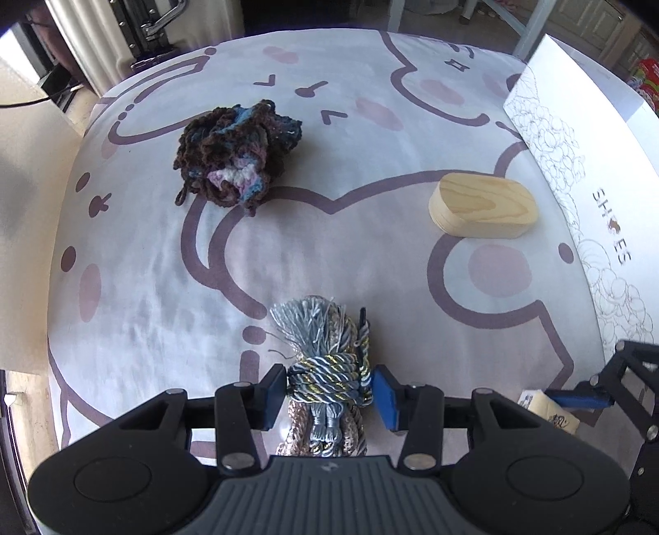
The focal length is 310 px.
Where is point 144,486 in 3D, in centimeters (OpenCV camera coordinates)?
(-3.8, 3.8, 4.6)

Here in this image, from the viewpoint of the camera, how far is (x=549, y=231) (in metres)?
0.22

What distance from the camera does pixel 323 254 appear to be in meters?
0.20

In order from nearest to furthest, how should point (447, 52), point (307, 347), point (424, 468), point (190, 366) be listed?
point (424, 468) < point (307, 347) < point (190, 366) < point (447, 52)

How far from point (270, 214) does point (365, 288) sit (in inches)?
3.30

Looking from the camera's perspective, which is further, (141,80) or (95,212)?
(141,80)

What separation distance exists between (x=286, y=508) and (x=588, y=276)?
29.1 centimetres

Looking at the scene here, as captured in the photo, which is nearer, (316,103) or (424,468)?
(424,468)

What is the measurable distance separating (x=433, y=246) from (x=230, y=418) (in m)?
0.18

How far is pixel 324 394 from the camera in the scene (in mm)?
140

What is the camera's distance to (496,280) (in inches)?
7.89

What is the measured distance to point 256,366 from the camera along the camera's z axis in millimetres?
180

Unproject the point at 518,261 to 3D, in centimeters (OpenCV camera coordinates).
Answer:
(14.9, -3.1, 20.6)

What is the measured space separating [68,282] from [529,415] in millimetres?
314

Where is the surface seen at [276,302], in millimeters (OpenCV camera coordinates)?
(-33, 1, 190)

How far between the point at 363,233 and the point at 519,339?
0.14m

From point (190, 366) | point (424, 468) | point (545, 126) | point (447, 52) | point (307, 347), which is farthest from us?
point (447, 52)

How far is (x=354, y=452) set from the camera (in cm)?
13.8

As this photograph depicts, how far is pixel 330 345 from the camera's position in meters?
0.15

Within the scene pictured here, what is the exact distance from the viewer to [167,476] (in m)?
0.05

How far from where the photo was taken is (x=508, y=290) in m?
0.20

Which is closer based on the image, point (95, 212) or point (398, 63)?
point (95, 212)

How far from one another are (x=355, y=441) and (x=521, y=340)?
0.14 m
